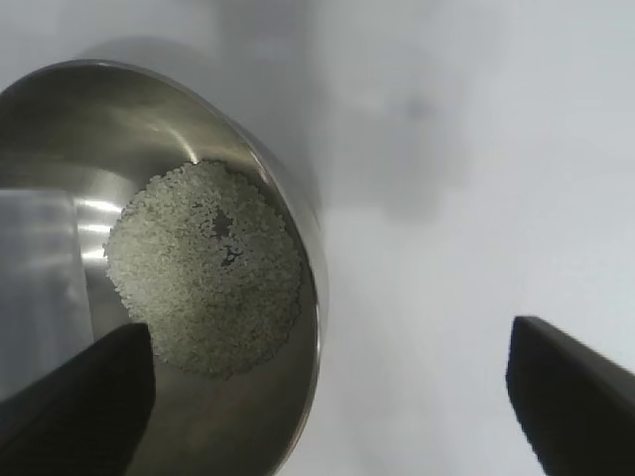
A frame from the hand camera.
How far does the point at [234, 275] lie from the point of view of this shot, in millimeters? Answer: 301 mm.
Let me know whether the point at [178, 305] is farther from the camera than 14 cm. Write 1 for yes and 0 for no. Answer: 1
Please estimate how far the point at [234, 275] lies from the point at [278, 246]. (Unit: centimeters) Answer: 3.3 cm.
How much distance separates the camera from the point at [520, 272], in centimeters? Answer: 26.6 cm.
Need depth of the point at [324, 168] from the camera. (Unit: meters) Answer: 0.292 m.
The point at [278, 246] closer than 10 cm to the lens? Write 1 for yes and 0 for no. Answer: 0
